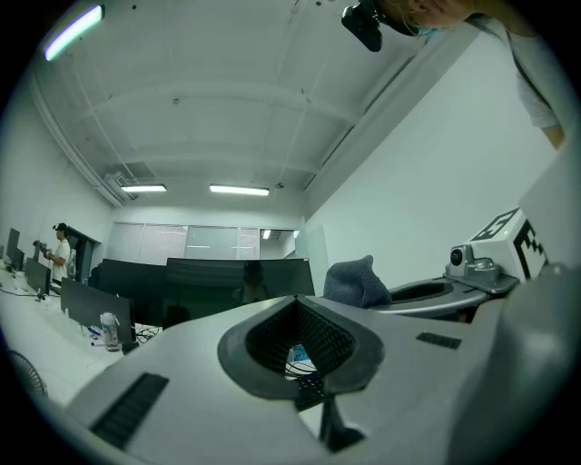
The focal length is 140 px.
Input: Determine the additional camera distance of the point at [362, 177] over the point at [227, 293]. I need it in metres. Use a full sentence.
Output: From the camera, the point at [362, 177] is more distant than the point at [227, 293] by 1.30 meters.
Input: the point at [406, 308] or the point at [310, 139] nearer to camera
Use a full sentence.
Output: Checking the point at [406, 308] against the point at [310, 139], the one with less depth is the point at [406, 308].
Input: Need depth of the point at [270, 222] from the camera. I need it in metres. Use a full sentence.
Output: The camera is separated from the point at [270, 222] by 3.38 meters.
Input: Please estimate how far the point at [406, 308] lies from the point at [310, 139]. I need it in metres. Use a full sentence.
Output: Measured point to point, the point at [406, 308] and the point at [310, 139] are 3.07 meters apart.
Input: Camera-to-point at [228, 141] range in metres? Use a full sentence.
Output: The distance between the lens and the point at [228, 141] is 2.30 meters.
